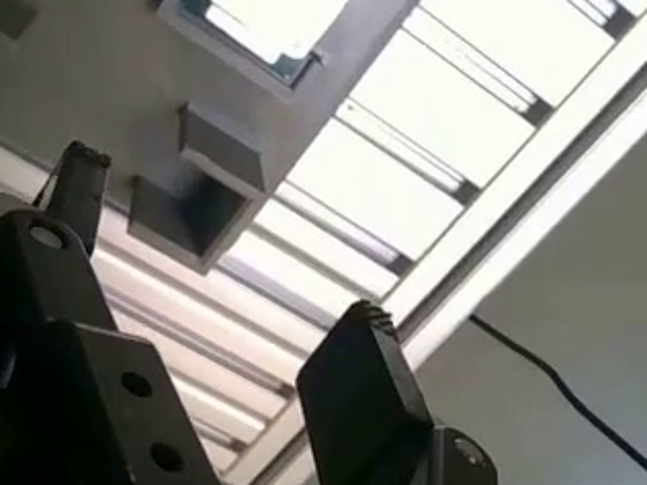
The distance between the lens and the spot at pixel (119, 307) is 0.34 m.
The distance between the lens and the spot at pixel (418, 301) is 0.36 m.
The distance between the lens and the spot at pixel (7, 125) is 0.29 m.
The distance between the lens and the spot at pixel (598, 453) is 1.57 m.
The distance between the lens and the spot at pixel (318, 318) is 0.35 m.
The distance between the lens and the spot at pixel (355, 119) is 0.31 m.
